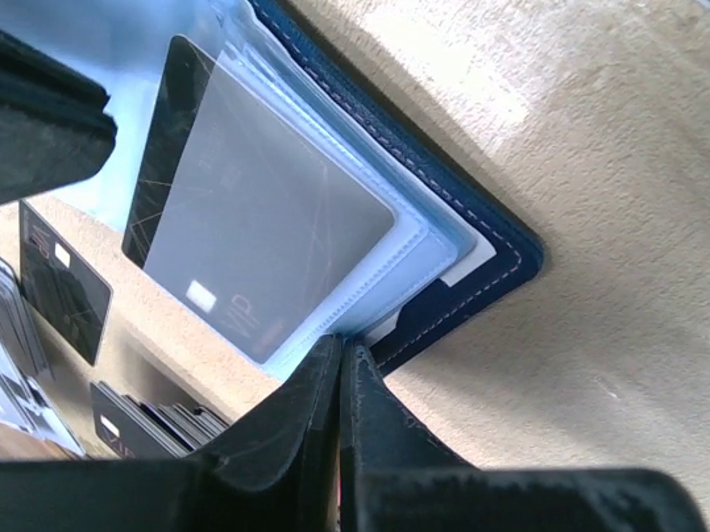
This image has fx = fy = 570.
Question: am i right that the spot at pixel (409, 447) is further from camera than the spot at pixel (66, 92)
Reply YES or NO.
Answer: NO.

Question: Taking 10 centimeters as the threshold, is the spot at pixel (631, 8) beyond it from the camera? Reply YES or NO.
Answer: NO.

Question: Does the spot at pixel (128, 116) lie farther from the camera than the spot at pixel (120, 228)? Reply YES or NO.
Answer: NO.

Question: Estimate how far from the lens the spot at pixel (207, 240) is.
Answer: About 14.6 centimeters.

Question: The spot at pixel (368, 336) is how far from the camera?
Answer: About 14.0 centimeters.

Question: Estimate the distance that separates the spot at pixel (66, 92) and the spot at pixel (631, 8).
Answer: About 10.5 centimeters.

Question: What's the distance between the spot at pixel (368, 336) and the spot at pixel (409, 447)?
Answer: About 6.2 centimeters.

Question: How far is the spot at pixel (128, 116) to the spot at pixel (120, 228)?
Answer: About 4.0 centimeters.

